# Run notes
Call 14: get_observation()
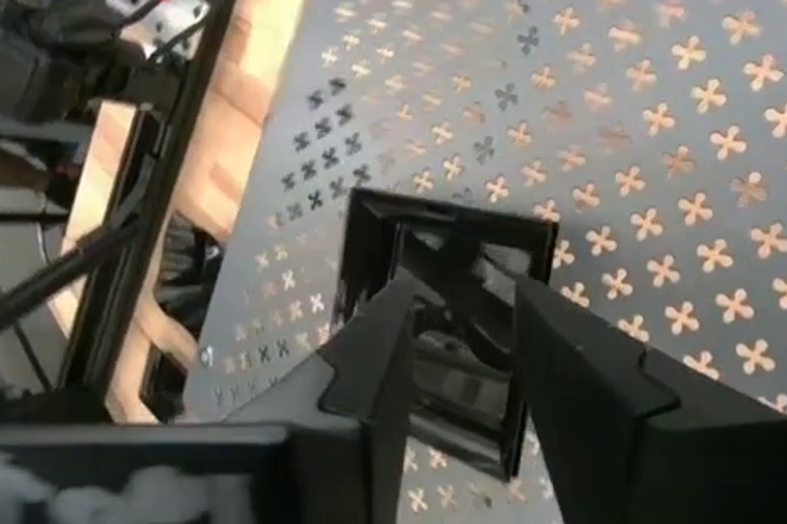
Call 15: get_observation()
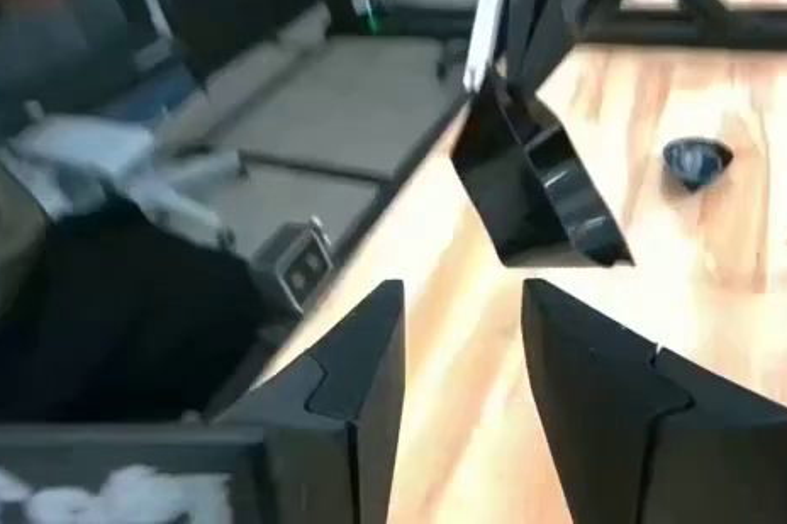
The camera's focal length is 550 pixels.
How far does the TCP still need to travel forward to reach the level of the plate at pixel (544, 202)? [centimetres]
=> roughly 9.3 cm
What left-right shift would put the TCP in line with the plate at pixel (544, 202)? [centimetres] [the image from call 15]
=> right: 3.4 cm
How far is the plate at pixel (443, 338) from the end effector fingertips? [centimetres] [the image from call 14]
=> roughly 3.3 cm
